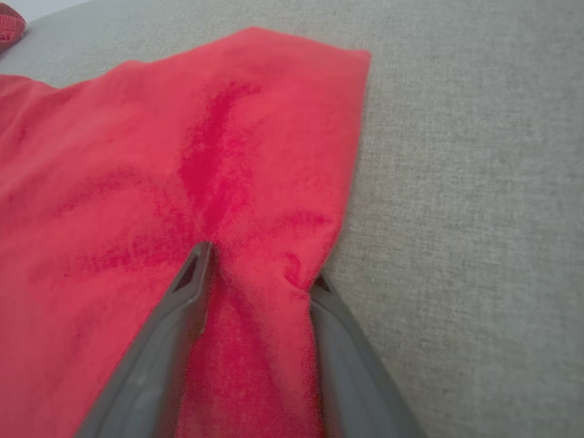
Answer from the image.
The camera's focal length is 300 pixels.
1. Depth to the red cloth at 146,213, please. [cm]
Its depth is about 9.9 cm.
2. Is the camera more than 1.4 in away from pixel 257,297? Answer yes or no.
yes
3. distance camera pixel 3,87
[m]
Estimated at 0.138 m.
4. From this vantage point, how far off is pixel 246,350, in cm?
It's 8.3 cm away.
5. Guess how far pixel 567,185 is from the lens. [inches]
Somewhere near 3.6 in.
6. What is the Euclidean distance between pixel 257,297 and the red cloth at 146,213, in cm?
Estimated: 4.9 cm.
